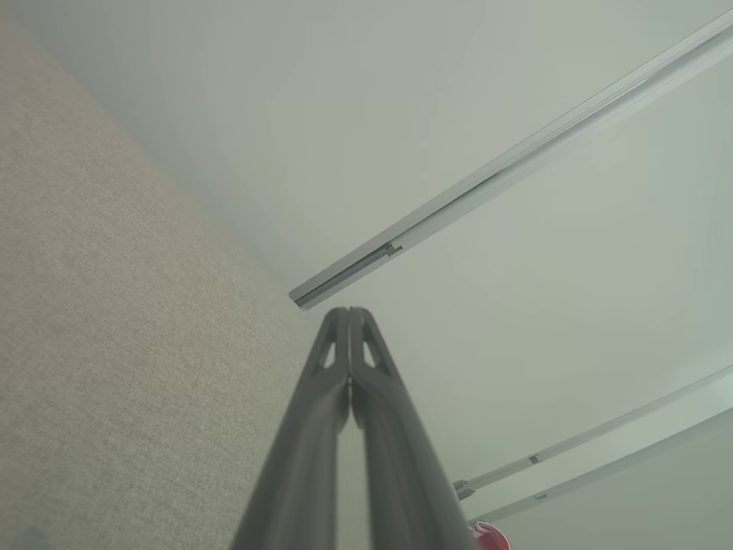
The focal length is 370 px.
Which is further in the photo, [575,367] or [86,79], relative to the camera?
[575,367]

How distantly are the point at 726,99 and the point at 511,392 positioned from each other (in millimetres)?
821

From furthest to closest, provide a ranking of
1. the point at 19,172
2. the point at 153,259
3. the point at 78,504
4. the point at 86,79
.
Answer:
the point at 86,79, the point at 153,259, the point at 19,172, the point at 78,504

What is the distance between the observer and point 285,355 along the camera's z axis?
0.364 meters

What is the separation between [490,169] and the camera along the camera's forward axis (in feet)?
2.440

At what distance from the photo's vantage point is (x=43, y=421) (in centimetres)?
15.5

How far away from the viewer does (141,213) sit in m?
0.296

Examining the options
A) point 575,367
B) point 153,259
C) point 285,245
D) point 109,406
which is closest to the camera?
point 109,406

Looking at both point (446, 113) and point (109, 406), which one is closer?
point (109, 406)

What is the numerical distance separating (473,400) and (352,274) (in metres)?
0.564

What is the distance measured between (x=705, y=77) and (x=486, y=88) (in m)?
0.436

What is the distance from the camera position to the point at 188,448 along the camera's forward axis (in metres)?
0.213

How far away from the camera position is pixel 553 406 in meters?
1.126

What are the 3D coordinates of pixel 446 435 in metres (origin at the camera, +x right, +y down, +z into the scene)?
(0.248, 0.497, 1.136)

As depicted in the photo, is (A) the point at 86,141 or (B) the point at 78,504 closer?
(B) the point at 78,504

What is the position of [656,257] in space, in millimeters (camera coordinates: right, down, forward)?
(693, -43, 893)

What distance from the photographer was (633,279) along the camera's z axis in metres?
0.920

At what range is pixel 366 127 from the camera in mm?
669

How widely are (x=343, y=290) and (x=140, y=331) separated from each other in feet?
2.023

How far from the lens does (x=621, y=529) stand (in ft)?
3.379

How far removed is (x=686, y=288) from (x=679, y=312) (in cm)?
7.9

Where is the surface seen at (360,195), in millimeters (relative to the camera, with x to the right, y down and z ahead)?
(-11, -154, 727)

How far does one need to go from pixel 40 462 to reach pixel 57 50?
2.147 feet
